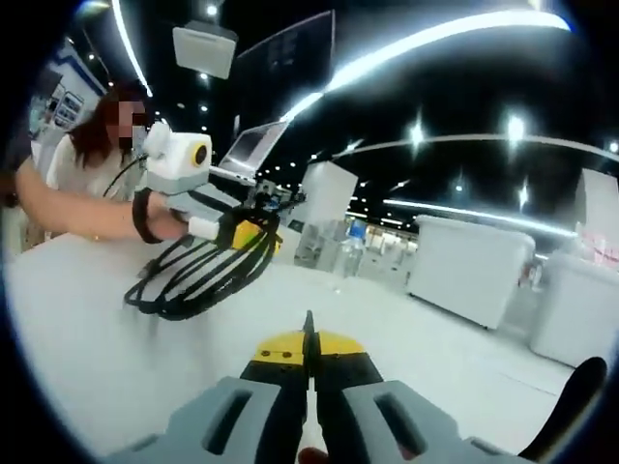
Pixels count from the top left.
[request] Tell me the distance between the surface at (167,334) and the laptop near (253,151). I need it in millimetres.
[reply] 642 mm
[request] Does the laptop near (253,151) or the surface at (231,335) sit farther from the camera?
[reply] the laptop near (253,151)
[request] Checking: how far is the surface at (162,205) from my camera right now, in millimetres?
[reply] 175 mm
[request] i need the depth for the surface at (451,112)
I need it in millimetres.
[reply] 2020 mm
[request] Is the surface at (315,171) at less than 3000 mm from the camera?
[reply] no
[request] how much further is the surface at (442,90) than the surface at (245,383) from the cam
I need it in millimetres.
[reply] 1704 mm
